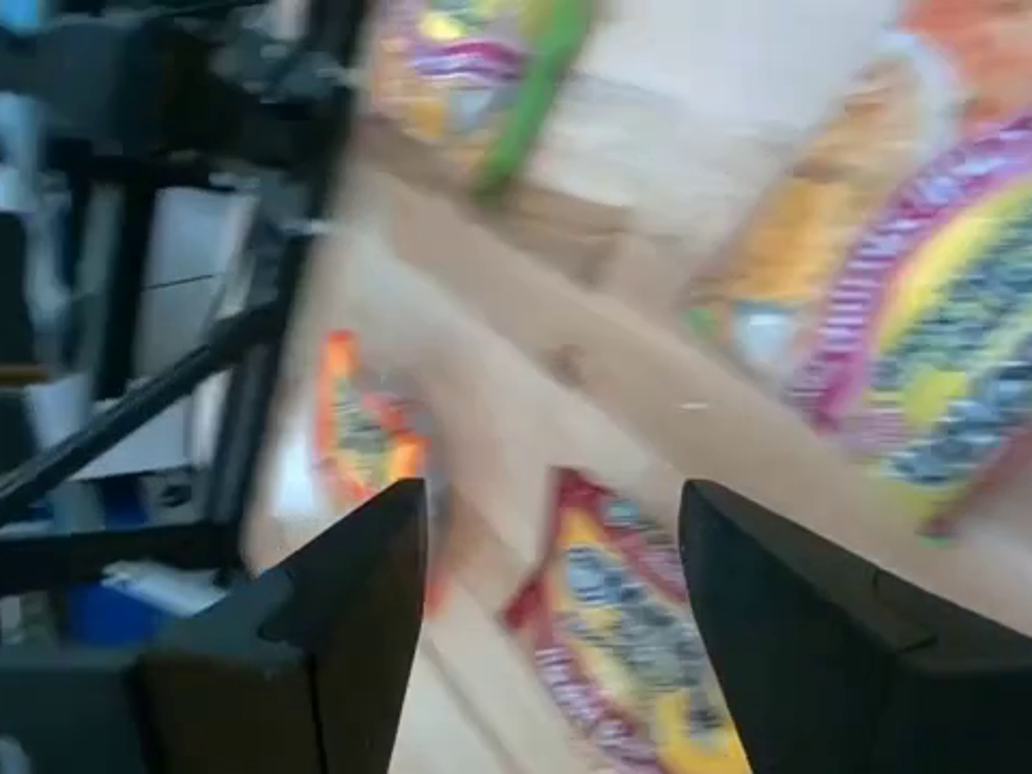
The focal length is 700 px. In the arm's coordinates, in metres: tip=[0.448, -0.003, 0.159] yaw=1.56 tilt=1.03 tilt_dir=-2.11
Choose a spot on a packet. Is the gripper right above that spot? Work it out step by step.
Packet: at (996, 304)
Where the gripper would land: (932, 488)
Gap right in the image ≈ 0.019 m
Gap up in the image ≈ 0.045 m
Image right, in the arm's axes = (cos(yaw), sin(yaw)) = (cos(1.56), sin(1.56)) = (0.011, 1.000)
Image up, in the arm's axes = (-sin(yaw), cos(yaw)) = (-1.000, 0.011)
Move = gap right · image right + gap up · image up = 0.019 · (0.011, 1.000) + 0.045 · (-1.000, 0.011) = (-0.045, 0.019) m
New position = tip + move = (0.448, -0.003) + (-0.045, 0.019) = (0.403, 0.016) m
Length of the move = √((-0.045)² + 0.019²) = 0.049 m
Lined up (within 0.02 m)? 0.049 ≥ 0.02, so no
